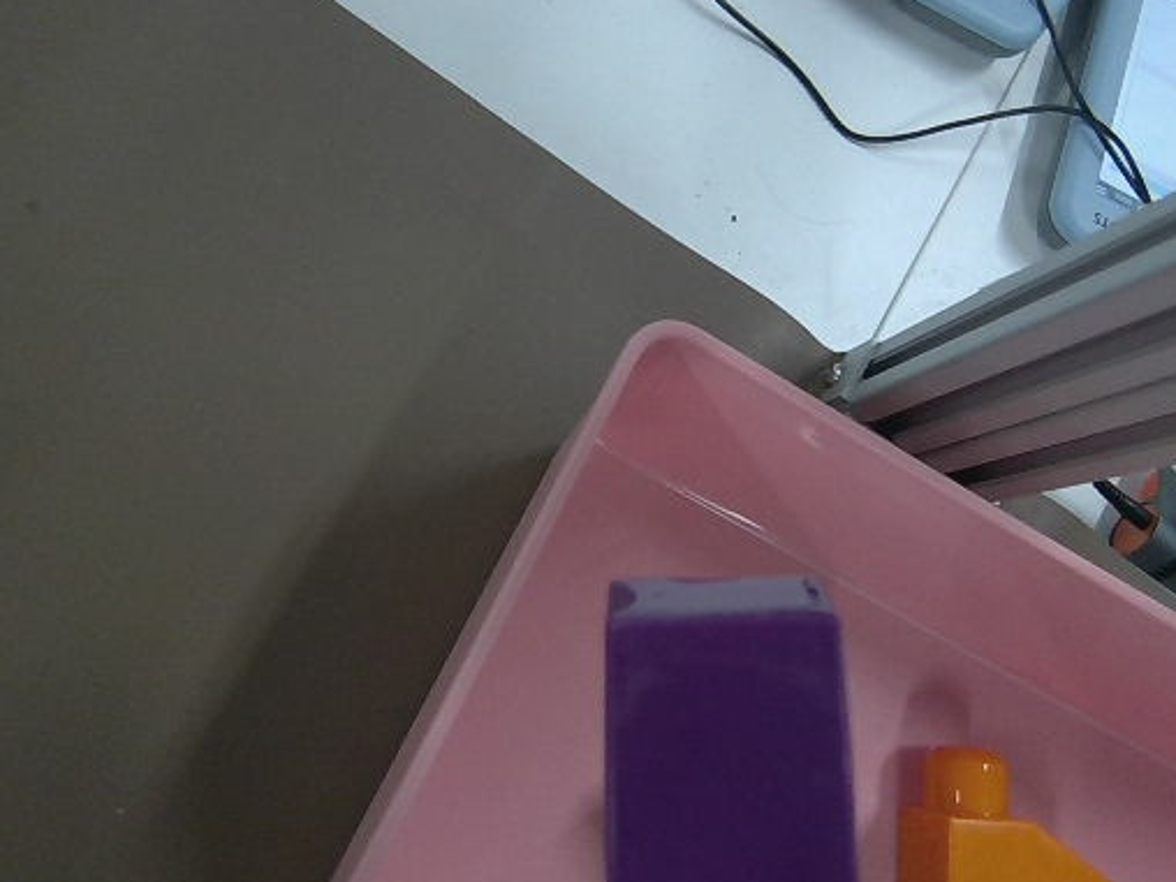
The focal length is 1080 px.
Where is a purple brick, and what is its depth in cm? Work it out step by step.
Pixel: (728, 716)
Endpoints: (607, 755), (848, 755)
Apparent size = 848 - 607 = 241 px
True size ~ 3.1 cm
Depth = focal length * true size / apparent size = 1080 * 3.1 / 241 = 13.9 cm
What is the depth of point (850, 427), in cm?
27.5
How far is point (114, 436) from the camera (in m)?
0.316
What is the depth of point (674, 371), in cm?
28.4
